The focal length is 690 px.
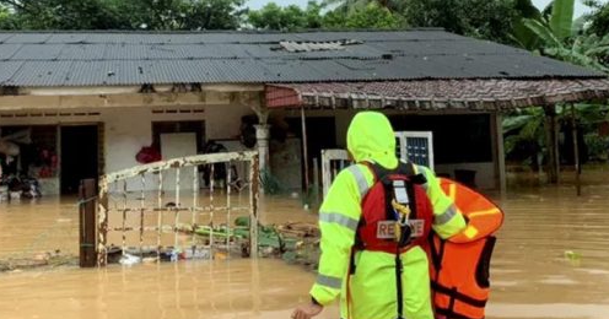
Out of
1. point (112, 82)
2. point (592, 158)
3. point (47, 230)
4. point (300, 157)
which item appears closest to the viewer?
point (47, 230)

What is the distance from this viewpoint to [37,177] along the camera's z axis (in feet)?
52.4

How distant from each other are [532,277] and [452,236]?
2.73 metres

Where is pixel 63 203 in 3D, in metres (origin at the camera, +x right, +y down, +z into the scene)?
(-4.99, 0.90, 14.03)

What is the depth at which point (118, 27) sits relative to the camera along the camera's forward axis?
24.9 meters

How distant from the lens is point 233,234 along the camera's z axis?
7.44 metres

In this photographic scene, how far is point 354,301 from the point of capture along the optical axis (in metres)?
3.47

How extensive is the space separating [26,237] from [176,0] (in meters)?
18.0

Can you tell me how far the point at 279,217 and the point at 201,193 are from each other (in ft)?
17.7

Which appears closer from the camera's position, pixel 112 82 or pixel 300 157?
pixel 112 82

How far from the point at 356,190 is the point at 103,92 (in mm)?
10849

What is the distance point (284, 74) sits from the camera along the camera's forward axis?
560 inches

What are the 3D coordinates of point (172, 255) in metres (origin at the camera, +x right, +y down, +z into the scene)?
(-1.33, 0.97, 6.90)

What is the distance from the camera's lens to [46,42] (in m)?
16.8

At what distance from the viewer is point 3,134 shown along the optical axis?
620 inches

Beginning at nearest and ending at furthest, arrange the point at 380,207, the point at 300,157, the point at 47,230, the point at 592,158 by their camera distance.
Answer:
the point at 380,207, the point at 47,230, the point at 300,157, the point at 592,158

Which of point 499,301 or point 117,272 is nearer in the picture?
point 499,301

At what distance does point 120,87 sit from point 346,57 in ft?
17.7

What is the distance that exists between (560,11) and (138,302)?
612 inches

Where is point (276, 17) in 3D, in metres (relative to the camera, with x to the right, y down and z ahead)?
(-1.06, -5.42, 26.42)

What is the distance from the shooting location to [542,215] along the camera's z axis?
10427mm

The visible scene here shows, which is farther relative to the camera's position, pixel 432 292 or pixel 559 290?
pixel 559 290

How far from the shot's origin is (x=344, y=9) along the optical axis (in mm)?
31984
